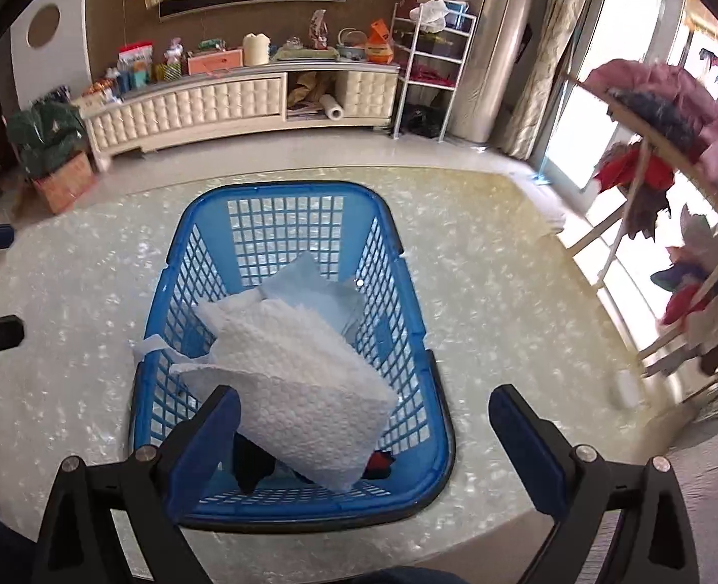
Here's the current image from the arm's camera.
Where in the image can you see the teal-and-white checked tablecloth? There isn't a teal-and-white checked tablecloth in this view.
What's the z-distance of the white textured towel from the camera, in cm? 17.8 centimeters
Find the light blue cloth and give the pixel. <308, 288>
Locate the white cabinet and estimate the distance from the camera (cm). <211, 101>, 119.8 centimeters
